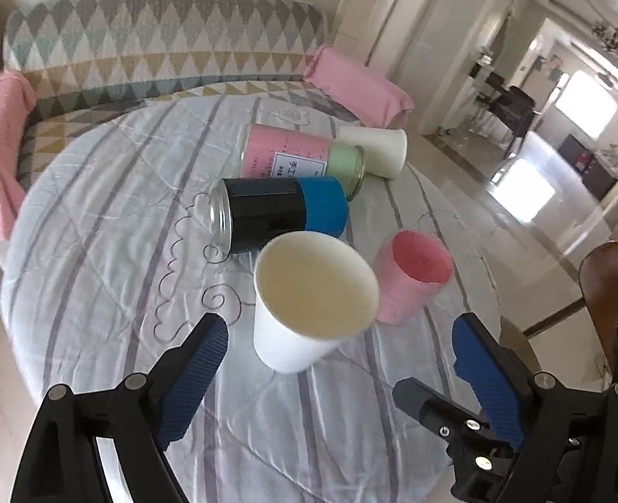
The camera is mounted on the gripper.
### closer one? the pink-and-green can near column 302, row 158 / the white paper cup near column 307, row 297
The white paper cup.

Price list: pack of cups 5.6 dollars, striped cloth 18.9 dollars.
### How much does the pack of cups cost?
The pack of cups costs 5.6 dollars.

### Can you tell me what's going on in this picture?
Black gripper fingers with blue pads reach toward several cups and cans on a cloth-covered round table, with a patterned seat and a bright room behind.

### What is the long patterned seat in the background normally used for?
It is normally used for sitting on.

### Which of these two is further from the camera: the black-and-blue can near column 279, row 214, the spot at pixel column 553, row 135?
The spot at pixel column 553, row 135.

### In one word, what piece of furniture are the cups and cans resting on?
Table

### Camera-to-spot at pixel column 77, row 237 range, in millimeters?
222 millimetres.

